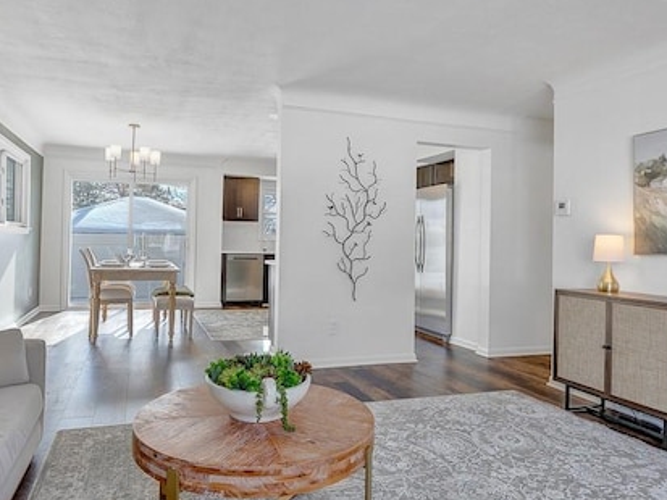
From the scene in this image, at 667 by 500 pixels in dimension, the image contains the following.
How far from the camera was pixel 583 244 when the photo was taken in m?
3.94

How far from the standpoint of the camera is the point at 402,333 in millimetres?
4730

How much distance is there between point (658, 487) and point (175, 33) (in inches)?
140

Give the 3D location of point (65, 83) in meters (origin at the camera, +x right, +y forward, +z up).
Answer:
(-2.29, 4.09, 1.42)

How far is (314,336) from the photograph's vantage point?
14.4 feet

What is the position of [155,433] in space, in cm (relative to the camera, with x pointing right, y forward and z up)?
(-56, 154, -57)

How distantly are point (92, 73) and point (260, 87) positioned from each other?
1353 millimetres

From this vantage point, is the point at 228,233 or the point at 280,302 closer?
the point at 280,302

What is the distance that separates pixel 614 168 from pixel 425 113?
1719 mm

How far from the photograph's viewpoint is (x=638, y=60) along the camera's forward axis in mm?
3527

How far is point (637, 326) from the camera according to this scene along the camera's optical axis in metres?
3.11

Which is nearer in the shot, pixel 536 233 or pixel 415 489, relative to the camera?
pixel 415 489

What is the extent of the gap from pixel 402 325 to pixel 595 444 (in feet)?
6.72

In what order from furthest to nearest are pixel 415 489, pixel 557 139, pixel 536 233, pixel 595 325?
pixel 536 233 → pixel 557 139 → pixel 595 325 → pixel 415 489

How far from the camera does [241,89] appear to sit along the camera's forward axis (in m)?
4.29

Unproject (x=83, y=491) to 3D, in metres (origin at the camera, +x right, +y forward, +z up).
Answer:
(-1.06, 2.06, -1.02)

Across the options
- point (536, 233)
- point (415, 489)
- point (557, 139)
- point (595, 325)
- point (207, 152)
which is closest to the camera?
point (415, 489)

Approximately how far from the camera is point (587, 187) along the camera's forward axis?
12.9ft

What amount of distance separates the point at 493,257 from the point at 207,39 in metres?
3.37

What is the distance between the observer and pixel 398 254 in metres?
4.69

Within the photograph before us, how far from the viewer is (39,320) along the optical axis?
6131mm

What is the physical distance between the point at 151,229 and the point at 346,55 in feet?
16.8
